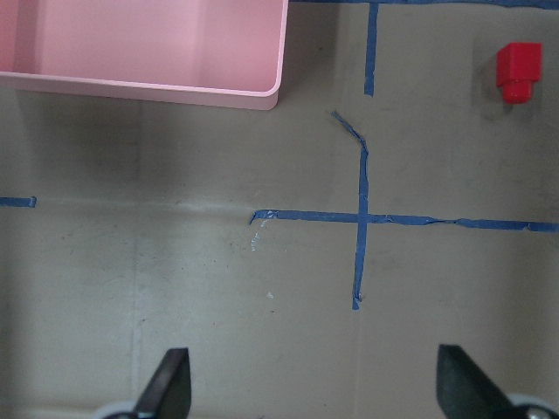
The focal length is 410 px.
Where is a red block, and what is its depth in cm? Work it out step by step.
Pixel: (519, 60)
Edge pixels: (519, 43), (519, 103)
Size in the image = 103 - 43 = 60 px
True size: about 5.9 cm
Depth = focal length * true size / size in the image = 410 * 5.9 / 60 = 40.3 cm
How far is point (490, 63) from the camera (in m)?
0.435
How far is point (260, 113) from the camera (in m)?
0.448
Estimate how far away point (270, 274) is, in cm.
45.4
